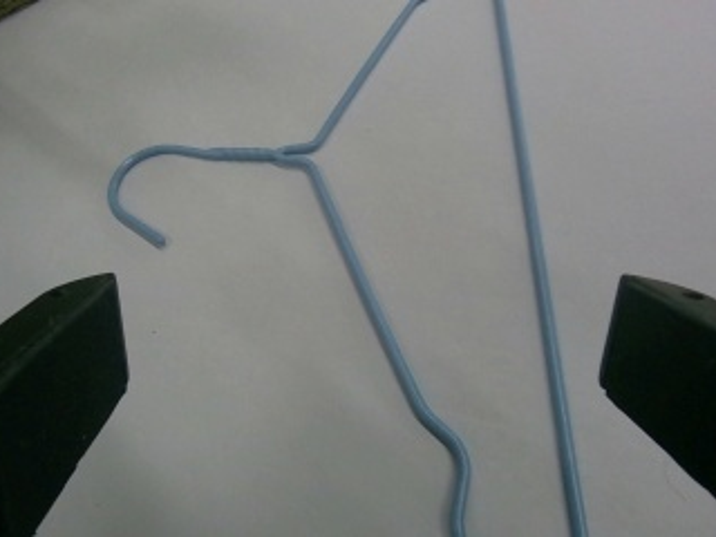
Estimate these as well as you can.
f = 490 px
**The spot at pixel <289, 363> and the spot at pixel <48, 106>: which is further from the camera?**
spot at pixel <48, 106>

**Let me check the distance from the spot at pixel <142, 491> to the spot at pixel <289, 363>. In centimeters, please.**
7.0

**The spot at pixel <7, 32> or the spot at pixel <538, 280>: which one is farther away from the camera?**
spot at pixel <7, 32>

